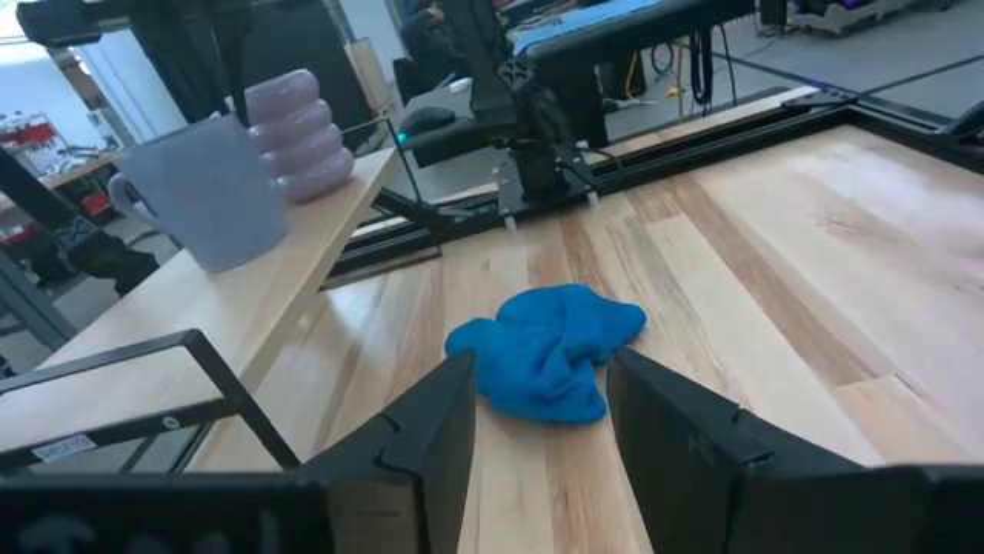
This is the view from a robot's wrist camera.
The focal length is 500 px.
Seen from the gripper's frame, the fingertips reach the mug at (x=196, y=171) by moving 8.4 inches to the left, 0.2 inches up and 9.7 inches forward.
